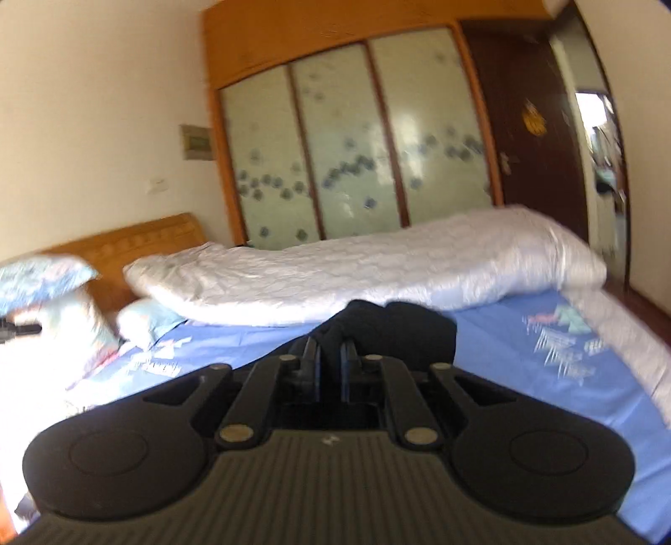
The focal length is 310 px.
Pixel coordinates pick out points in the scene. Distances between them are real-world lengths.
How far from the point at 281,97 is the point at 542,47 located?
88.31 inches

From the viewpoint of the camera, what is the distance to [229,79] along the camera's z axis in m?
2.143

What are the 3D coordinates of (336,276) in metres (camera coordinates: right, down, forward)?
(0.029, 0.017, 1.016)

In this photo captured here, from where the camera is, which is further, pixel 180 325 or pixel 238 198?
pixel 238 198

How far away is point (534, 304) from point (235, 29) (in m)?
2.857

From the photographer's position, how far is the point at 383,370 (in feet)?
0.286

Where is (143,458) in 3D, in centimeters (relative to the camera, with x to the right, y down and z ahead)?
(-3.5, 3.5, 4.3)

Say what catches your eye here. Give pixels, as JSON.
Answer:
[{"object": "black pants", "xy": [399, 331]}]

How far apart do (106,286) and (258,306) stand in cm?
87.9

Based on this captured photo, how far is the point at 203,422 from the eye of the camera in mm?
62

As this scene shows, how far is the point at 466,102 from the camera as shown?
1858 millimetres

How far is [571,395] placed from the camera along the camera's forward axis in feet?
1.117

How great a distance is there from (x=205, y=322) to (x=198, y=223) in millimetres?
1341

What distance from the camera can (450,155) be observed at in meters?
2.006

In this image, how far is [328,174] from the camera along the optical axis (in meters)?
2.246

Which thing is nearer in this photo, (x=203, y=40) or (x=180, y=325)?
(x=180, y=325)

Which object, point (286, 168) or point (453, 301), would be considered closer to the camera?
point (453, 301)

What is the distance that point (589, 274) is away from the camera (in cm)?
66.4
